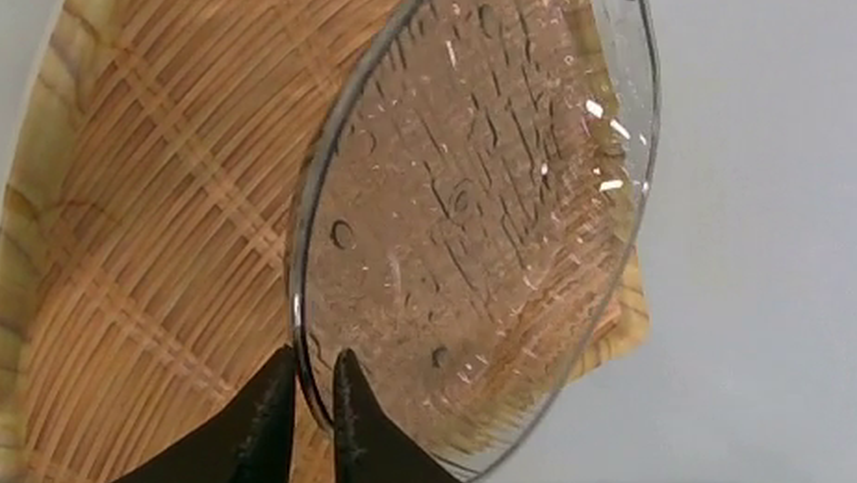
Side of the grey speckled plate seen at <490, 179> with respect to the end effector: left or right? Looks like right.
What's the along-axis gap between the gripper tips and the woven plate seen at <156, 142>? 1.6 inches.
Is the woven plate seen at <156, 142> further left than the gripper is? Yes
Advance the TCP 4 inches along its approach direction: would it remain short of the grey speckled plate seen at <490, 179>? No
